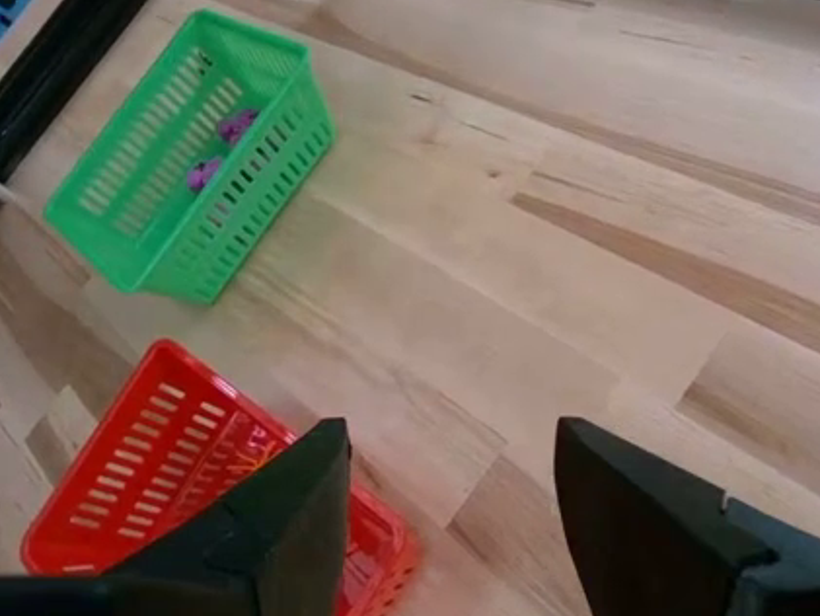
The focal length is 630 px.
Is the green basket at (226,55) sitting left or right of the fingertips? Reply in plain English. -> Left, that's it.
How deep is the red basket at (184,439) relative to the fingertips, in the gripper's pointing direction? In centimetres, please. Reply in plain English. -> 17.0cm ahead.
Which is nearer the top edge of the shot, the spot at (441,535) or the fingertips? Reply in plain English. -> The fingertips are closer to the top edge than the spot at (441,535).
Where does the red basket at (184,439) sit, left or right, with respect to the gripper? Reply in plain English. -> My answer: left.
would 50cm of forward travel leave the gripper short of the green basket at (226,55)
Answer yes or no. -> no
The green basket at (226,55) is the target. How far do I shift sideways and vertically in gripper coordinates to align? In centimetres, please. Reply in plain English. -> It's 11.7cm to the left and 8.0cm up.
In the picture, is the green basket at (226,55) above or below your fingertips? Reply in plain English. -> In the picture, the green basket at (226,55) is above the fingertips.
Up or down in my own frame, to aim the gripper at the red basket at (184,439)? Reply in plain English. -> Move the gripper down.
